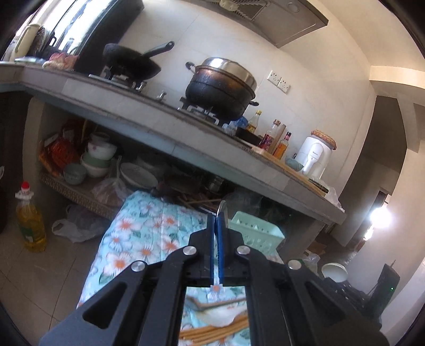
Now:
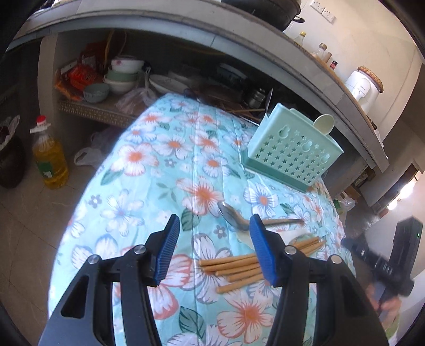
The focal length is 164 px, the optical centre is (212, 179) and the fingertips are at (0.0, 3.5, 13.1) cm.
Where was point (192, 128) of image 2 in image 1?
[158, 233]
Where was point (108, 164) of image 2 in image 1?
[100, 267]
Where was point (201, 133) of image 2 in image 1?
[165, 237]
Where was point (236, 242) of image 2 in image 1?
[196, 319]
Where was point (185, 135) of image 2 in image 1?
[153, 241]
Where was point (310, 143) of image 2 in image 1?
[252, 239]
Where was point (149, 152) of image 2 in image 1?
[129, 259]
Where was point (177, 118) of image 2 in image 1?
[145, 224]
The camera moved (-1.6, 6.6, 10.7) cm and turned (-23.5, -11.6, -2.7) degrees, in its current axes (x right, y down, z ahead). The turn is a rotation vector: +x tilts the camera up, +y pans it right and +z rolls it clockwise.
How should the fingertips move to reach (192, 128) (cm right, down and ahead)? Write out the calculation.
Match in image 1: (158, 233)
Lens distortion: too large to triangulate
Depth by eye: about 31.7 cm
Right of the camera: about -4.0 cm
Down from the camera: about -10.2 cm
From the fingertips = (right, down, depth) - fingertips = (-4.0, -10.2, 31.7) - (0.0, 3.5, 13.1) = (-4.0, -13.7, 18.6) cm
Between the fingers? no
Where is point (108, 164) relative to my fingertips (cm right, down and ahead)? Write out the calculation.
Match in image 1: (100, 267)
Lens distortion: too large to triangulate
Depth by eye: about 18.7 cm
Right of the camera: about -14.0 cm
Down from the camera: about -1.9 cm
From the fingertips = (right, down, depth) - fingertips = (-14.0, -1.9, 18.7) - (0.0, 3.5, 13.1) = (-14.0, -5.4, 5.6) cm
Between the fingers? no
